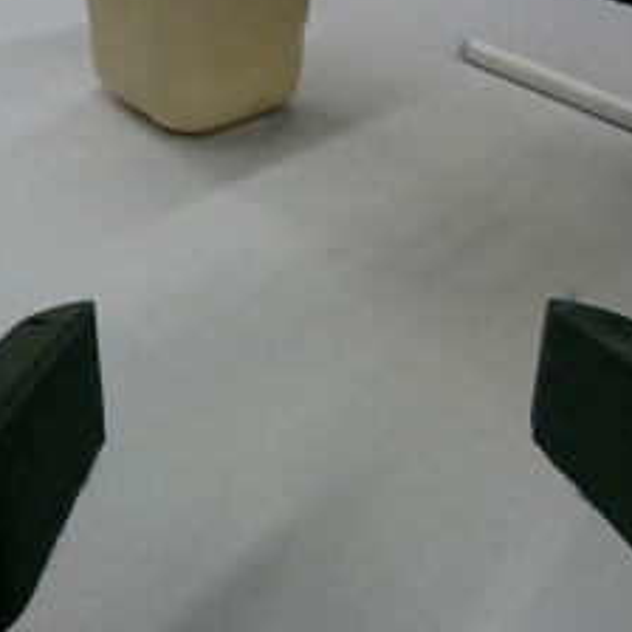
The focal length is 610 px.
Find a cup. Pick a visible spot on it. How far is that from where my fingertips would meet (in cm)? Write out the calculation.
Where the fingertips would meet: at (322, 334), depth ≈ 11.4 cm
Cup: at (196, 32), depth ≈ 24.2 cm
Ahead = object depth − fingertip depth = 24.2 − 11.4 = 12.8 cm
Right of the fingertips ≈ -3.9 cm
Down from the fingertips ≈ -11.1 cm
Total distance = √(ahead² + right² + down²) = √(12.8² + (-3.9)² + (-11.1)²) = 17.4 cm
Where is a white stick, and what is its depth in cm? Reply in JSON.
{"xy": [582, 91], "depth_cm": 34.0}
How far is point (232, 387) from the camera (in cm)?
18.2
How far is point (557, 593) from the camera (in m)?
0.146
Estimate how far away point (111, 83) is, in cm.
29.1
